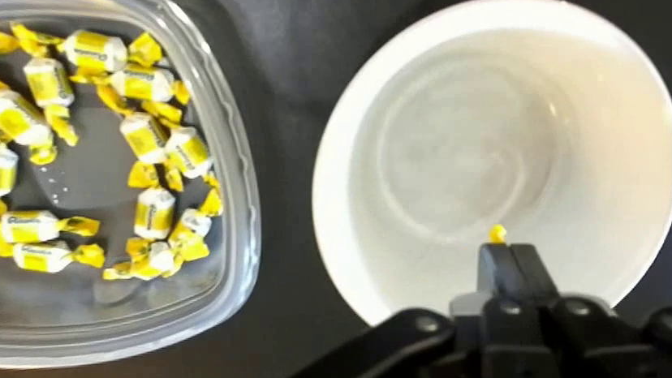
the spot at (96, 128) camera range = 317 mm
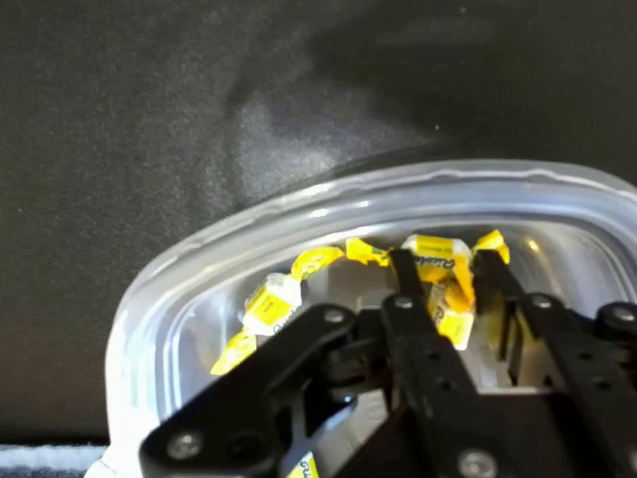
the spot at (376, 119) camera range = 172 mm
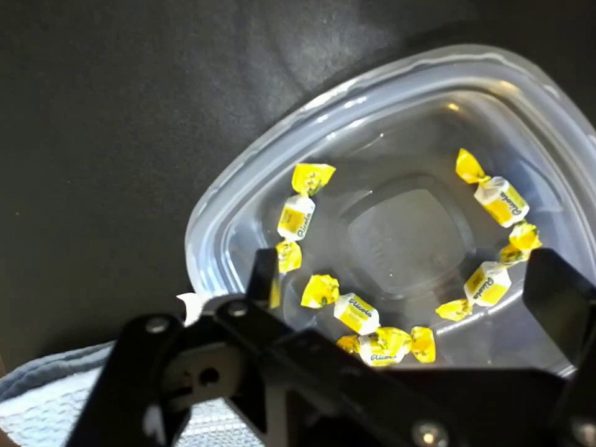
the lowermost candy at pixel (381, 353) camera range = 249 mm
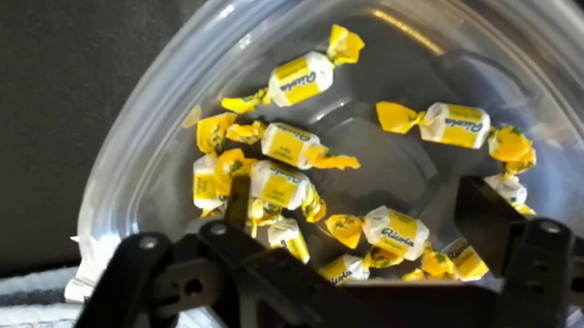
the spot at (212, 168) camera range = 170 mm
